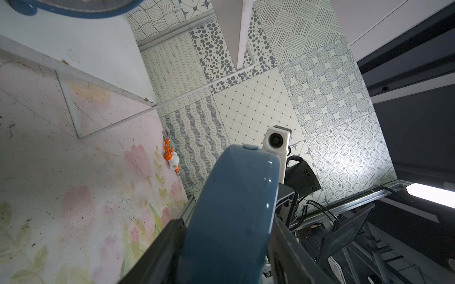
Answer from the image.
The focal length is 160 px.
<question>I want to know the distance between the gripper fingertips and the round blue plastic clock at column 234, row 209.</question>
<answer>I estimate 25 millimetres.</answer>
